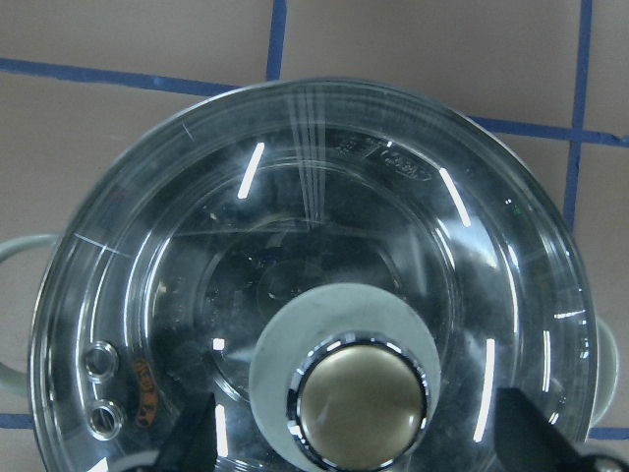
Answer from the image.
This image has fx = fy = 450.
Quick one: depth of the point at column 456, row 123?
198mm

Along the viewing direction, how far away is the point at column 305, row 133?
210mm

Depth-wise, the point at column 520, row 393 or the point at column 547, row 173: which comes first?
the point at column 520, row 393

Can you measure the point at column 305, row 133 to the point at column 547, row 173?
232mm

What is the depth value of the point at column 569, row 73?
353mm

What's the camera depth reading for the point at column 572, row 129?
353mm

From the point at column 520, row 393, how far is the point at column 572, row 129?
287mm

